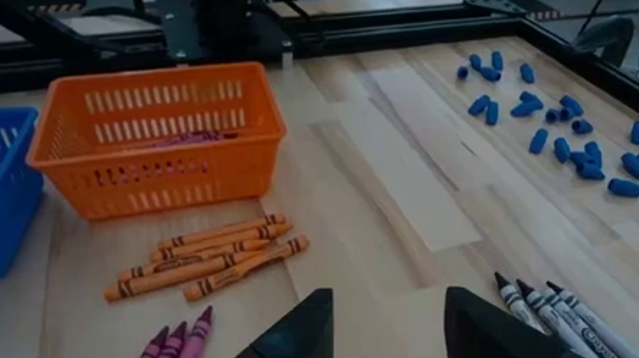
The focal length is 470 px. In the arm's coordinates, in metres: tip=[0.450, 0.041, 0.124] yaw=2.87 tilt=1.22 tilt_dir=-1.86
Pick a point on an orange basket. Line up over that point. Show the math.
Orange basket: at (120, 174)
Going straight down, the gripper lands: below the picture
Error right in the picture ≈ -0.145 m
Error up in the picture ≈ 0.168 m
Picture right, in the arm's axes = (cos(yaw), sin(yaw)) = (cos(2.87), sin(2.87)) = (-0.963, 0.268)
Picture up, in the arm's axes = (-sin(yaw), cos(yaw)) = (-0.268, -0.963)
Move = error right * picture right + error up * picture up = -0.145 * (-0.963, 0.268) + 0.168 * (-0.268, -0.963) = (0.095, -0.201) m
New position = tip + move = (0.450, 0.041) + (0.095, -0.201) = (0.545, -0.160) m
Length of the move = sqrt(0.095^2 + (-0.201)^2) = 0.222 m
Lined up before the move (within 0.02 m)? 0.222 >= 0.02, so no
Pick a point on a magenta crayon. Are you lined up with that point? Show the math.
Magenta crayon: at (174, 341)
Going straight down, the gripper lands: below the picture
Error right in the picture ≈ -0.093 m
Error up in the picture ≈ 0.075 m
Picture right, in the arm's axes = (cos(yaw), sin(yaw)) = (cos(2.87), sin(2.87)) = (-0.963, 0.268)
Picture up, in the arm's axes = (-sin(yaw), cos(yaw)) = (-0.268, -0.963)
Move = error right * picture right + error up * picture up = -0.093 * (-0.963, 0.268) + 0.075 * (-0.268, -0.963) = (0.069, -0.097) m
New position = tip + move = (0.450, 0.041) + (0.069, -0.097) = (0.519, -0.056) m
Length of the move = sqrt(0.069^2 + (-0.097)^2) = 0.119 m
Lined up (within 0.02 m)? 0.119 >= 0.02, so no
